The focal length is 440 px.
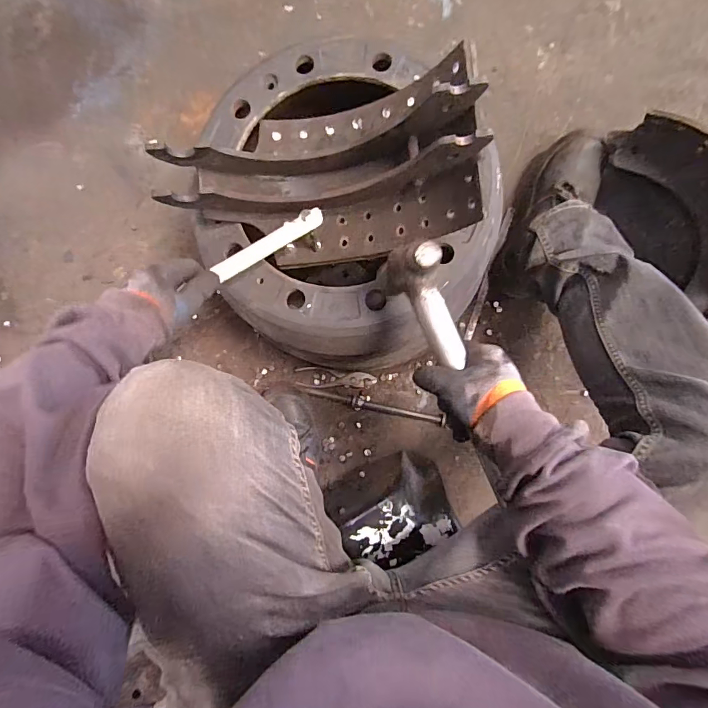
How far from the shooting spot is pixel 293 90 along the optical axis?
591mm

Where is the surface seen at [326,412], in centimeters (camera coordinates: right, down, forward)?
(-4.9, 10.4, 79.5)

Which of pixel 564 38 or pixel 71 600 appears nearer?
pixel 71 600

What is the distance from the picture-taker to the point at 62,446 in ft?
1.05

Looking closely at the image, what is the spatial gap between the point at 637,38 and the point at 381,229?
0.69 meters

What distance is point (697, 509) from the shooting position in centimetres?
36.8

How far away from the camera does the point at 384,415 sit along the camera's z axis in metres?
0.80

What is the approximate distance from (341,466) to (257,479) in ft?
1.63

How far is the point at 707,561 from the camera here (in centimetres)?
33.7

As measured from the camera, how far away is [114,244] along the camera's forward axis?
34.61 inches

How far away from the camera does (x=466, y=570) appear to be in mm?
456

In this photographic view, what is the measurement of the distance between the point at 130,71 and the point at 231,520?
3.306 ft

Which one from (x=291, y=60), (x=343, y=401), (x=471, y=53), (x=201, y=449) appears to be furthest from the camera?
(x=343, y=401)

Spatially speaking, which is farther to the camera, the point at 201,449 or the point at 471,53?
the point at 471,53

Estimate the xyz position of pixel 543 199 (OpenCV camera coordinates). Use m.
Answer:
(0.315, -0.257, 0.736)

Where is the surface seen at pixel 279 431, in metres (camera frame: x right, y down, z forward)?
(-0.059, 0.062, 0.354)

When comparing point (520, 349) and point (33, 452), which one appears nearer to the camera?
point (33, 452)

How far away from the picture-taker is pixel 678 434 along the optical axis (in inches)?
16.52

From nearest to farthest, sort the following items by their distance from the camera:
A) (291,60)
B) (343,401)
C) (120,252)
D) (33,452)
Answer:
(33,452), (291,60), (343,401), (120,252)

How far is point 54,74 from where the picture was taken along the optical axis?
3.035 ft

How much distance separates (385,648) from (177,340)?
69.2cm

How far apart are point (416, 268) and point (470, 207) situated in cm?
12.7

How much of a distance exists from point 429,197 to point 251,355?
0.45 m
